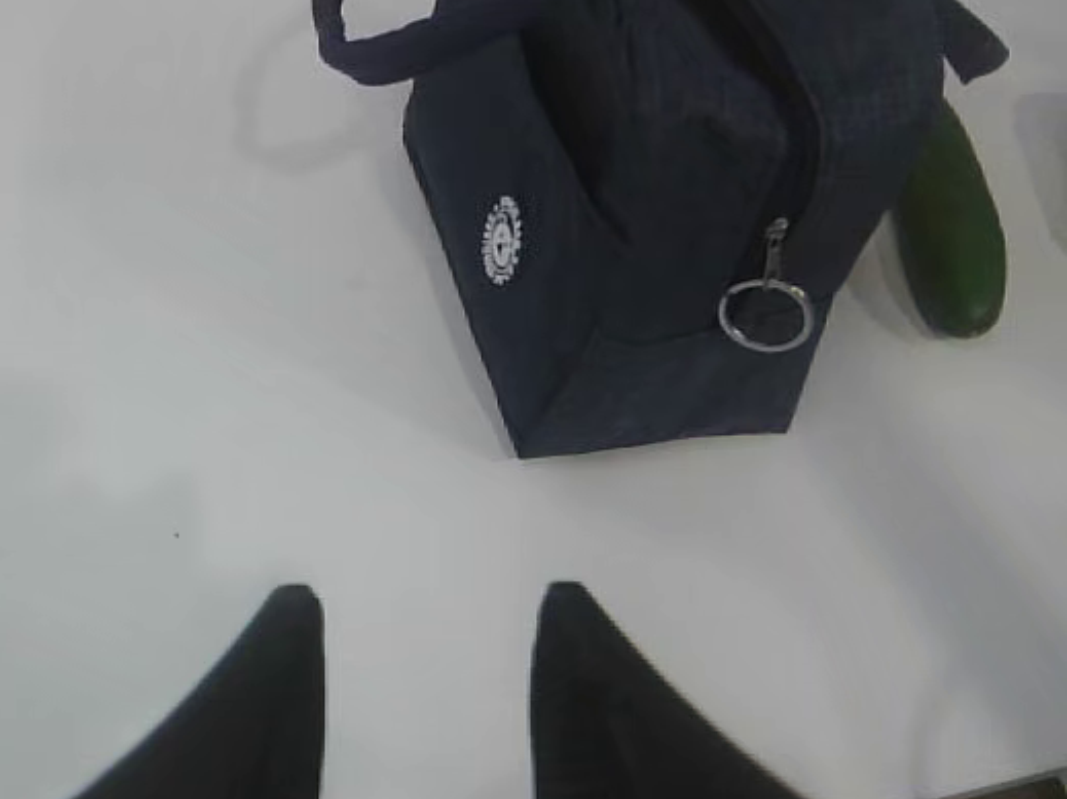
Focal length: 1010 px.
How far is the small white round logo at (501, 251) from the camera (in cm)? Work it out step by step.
Real span ~ 3.3 cm
Edges: (501, 198), (501, 284)
Span in the image = 284 - 198 = 86 px
Depth = focal length * real span / span in the image = 1010 * 3.3 / 86 = 38.8 cm
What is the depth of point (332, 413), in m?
0.407
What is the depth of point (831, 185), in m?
0.300
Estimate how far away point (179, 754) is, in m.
0.081
